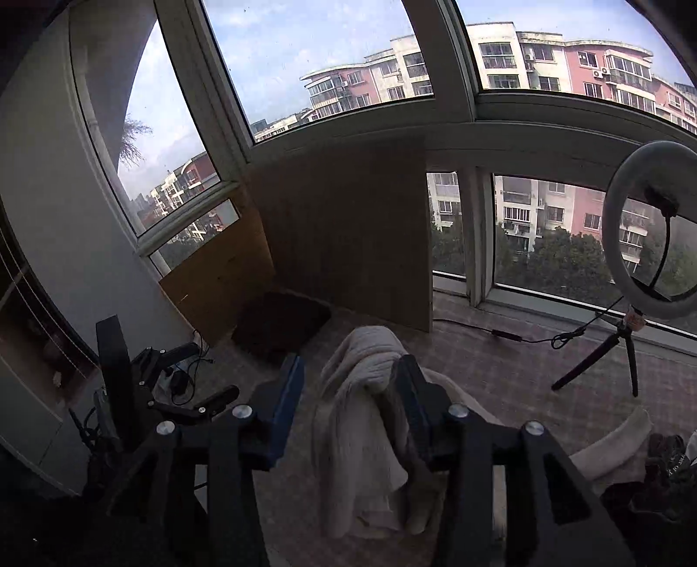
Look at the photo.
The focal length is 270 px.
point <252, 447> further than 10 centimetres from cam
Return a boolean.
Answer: false
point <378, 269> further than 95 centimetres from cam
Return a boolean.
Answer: false
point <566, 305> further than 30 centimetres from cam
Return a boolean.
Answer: true
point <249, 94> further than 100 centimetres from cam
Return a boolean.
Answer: false
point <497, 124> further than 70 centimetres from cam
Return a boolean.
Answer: false
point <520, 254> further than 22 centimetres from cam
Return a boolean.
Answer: true
